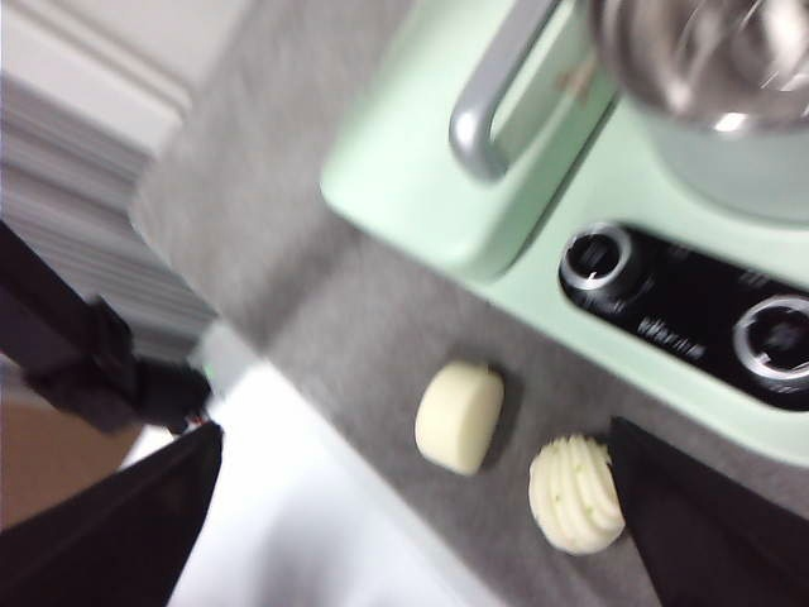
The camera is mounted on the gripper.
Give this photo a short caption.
Mint-green appliance on a grey countertop

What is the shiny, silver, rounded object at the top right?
It looks like a metal bowl.

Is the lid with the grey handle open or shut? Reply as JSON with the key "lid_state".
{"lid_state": "shut"}

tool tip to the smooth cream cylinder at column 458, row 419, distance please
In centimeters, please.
From the end effector fingertips to the smooth cream cylinder at column 458, row 419 it is 21.0 cm.

